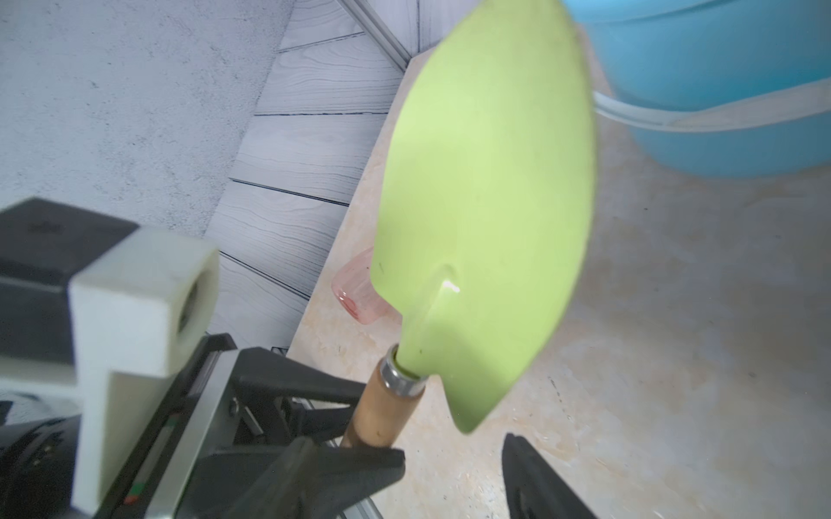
Moving sideways, through which edge could the light-blue bucket @ (716, 71) leave the frame after the shorter trip: left or right?
=> right
Nudging the light-blue bucket @ (716, 71) so it sits nearer the image's vertical centre line means moving it which way, right or left?
=> left
